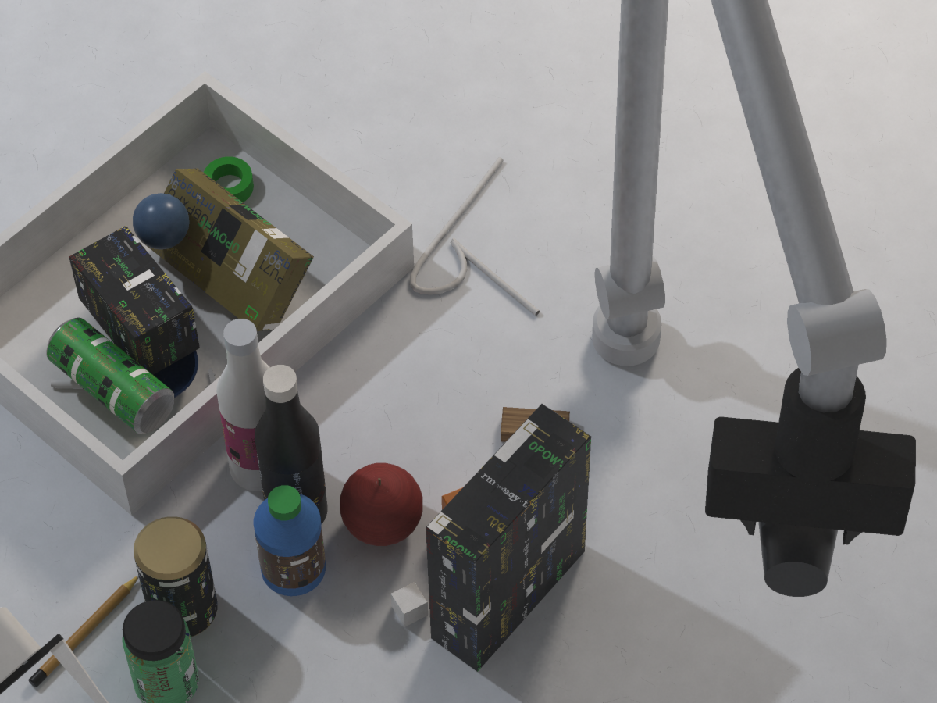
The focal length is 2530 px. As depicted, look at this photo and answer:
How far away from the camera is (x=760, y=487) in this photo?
194.5cm

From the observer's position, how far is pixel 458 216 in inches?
104.12

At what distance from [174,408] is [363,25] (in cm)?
53.4

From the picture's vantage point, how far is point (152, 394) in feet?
7.984

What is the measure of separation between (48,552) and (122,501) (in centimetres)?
8.6

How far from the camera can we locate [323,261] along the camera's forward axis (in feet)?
8.585

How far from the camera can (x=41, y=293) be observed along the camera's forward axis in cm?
259.7

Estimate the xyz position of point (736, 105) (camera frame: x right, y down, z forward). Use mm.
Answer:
(290, -266, 2731)

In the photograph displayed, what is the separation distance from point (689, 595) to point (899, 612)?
7.79 inches

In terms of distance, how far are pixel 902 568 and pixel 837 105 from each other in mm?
569

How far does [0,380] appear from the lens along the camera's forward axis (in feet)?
8.108

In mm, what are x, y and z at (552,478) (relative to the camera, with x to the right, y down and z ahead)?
(74, 112, 2227)

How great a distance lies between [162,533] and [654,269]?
547mm

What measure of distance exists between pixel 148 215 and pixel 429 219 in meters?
0.305

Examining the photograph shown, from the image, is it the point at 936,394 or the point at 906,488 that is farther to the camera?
the point at 936,394

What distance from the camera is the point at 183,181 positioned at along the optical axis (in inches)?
101.13

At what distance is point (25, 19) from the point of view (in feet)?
9.217

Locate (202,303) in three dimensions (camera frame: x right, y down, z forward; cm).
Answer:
(-27.2, -4.9, 258.8)

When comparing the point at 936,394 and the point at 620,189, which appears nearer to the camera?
the point at 620,189

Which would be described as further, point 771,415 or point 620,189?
point 771,415

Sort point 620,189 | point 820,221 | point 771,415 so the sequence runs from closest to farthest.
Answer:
point 820,221 < point 620,189 < point 771,415

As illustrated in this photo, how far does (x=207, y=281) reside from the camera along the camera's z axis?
2562mm

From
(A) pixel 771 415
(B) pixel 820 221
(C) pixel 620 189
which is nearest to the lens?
(B) pixel 820 221
